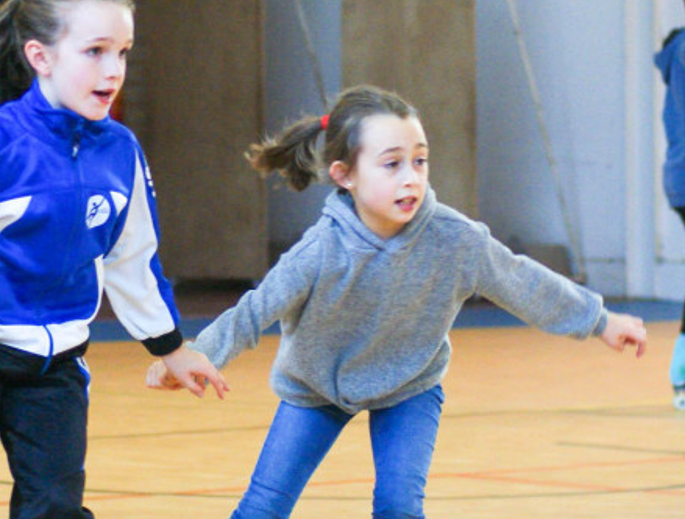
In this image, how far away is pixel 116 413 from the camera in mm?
15618

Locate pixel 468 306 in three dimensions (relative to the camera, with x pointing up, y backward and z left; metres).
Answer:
(-0.30, -26.66, -0.80)

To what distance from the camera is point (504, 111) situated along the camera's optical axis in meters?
28.5

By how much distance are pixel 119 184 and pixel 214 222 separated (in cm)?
2268

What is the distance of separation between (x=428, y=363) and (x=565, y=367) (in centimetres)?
1270

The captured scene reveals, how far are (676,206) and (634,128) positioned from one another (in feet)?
39.5

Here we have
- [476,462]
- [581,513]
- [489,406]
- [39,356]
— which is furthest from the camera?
[489,406]

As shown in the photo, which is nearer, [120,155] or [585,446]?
[120,155]

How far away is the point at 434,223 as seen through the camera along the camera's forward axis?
6205 millimetres

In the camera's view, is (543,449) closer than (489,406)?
Yes

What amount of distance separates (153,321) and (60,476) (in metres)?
0.46

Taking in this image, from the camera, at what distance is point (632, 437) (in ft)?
45.3

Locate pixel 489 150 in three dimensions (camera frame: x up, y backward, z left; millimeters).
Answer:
(745, -28783, -1001)

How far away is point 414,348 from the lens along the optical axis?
6.17 meters

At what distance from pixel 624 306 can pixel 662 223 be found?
815 mm

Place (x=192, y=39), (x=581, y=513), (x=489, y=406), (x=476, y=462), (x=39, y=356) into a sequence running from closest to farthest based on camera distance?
(x=39, y=356)
(x=581, y=513)
(x=476, y=462)
(x=489, y=406)
(x=192, y=39)

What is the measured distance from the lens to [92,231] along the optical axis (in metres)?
5.49

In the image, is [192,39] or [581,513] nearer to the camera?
[581,513]

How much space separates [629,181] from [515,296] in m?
20.7

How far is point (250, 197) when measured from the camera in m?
27.9

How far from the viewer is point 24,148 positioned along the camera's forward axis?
17.7 ft

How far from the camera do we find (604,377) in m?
17.9

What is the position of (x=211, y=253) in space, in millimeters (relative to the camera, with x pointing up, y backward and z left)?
(42, -28255, 881)
